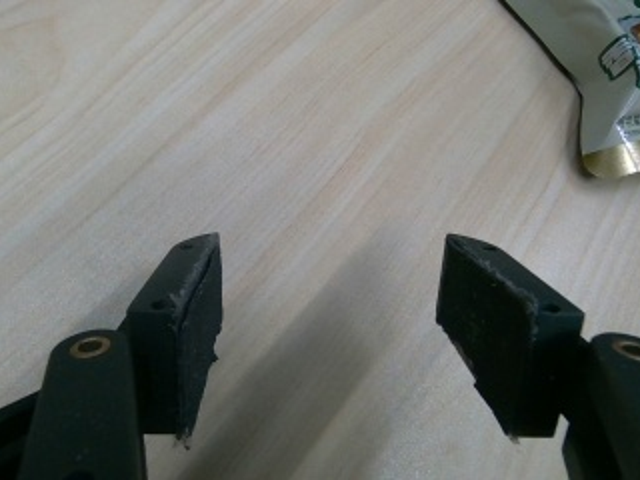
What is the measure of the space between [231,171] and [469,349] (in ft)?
0.29

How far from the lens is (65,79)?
0.446ft

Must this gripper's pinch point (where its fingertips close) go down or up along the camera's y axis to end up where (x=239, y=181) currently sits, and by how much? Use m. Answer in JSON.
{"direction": "up", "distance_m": 0.026}

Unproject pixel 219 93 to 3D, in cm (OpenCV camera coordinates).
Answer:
(-3.5, -5.0, 14.6)

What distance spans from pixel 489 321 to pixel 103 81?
0.14 metres

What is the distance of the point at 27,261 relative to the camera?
11.5 centimetres

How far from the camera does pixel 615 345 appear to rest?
67 millimetres

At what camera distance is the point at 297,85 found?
15.4cm

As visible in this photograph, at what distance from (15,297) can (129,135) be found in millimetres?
58

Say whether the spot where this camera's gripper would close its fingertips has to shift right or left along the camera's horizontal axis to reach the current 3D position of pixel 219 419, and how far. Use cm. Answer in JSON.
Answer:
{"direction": "left", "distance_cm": 2.9}

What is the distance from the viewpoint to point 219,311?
8.9 centimetres

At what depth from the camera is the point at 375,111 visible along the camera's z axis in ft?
0.52

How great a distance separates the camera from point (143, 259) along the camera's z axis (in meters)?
0.12

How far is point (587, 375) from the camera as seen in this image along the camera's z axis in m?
0.07

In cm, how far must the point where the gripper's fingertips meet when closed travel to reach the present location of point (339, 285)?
1.9

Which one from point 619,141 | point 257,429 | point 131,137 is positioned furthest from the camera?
point 619,141

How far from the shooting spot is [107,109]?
0.14 meters

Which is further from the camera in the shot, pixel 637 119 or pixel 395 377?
pixel 637 119

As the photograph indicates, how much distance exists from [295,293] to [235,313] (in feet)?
0.06

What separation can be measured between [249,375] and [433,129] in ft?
0.35

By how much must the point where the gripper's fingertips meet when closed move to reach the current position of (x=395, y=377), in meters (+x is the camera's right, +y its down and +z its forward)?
(0.018, 0.032, 0.011)

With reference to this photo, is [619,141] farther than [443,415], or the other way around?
[619,141]

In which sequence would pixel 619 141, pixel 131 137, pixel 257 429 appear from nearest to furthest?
pixel 257 429 < pixel 131 137 < pixel 619 141

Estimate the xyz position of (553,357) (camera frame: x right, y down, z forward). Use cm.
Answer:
(3.6, 1.8, 7.0)

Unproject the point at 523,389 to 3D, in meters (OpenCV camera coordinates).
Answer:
(0.033, 0.024, 0.072)

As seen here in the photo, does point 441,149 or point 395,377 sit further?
point 441,149
